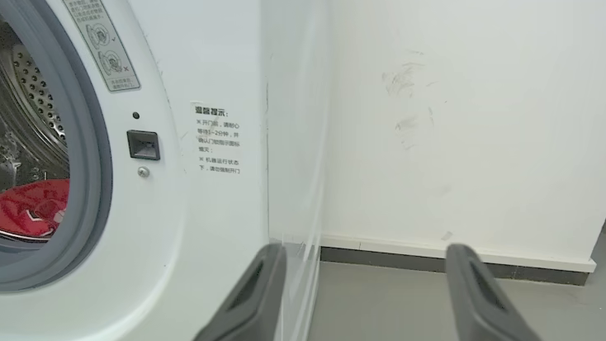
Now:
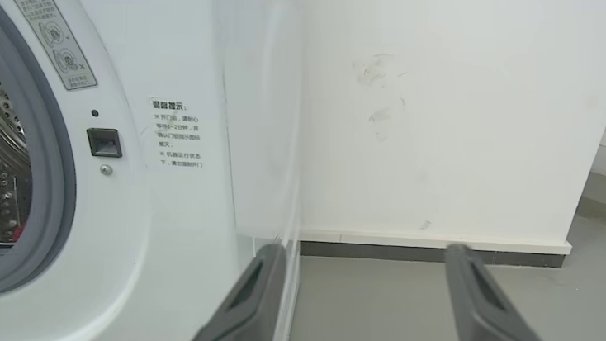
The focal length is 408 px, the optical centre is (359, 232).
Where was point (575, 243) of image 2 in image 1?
[600, 261]
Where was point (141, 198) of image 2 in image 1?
[176, 201]
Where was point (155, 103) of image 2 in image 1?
[198, 108]
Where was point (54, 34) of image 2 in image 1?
[101, 35]
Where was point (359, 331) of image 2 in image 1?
[377, 340]
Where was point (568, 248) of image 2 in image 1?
[592, 266]
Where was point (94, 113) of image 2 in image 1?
[135, 115]
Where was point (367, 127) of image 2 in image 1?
[393, 135]
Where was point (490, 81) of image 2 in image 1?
[519, 93]
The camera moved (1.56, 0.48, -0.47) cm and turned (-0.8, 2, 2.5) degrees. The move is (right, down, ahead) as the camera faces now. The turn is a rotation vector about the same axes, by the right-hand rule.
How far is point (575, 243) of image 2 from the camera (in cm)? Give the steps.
Same point in image 1: (600, 261)
Lens distortion: small
Corrected for the turn = (600, 261) rotated by (0.8, -2, -2.5) degrees = (582, 245)
Shift in x = 582 - 575 = 7 px, too small to triangulate
Estimated depth ≈ 119.7 cm
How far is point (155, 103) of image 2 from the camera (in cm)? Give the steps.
Same point in image 1: (198, 108)
Lens distortion: small
Corrected for the turn = (198, 108) rotated by (0.8, -2, -2.5) degrees = (175, 107)
Shift in x = 175 - 155 = 20 px
Pixels from centre = 175 - 359 = -184 px
Depth = (focal length · move right - pixels from centre · move ahead) / shift = (408 · 1.56 - (-184) · (-0.47)) / 20 = (636.48 - 86.48) / 20 = 550 / 20 = 27.5 cm
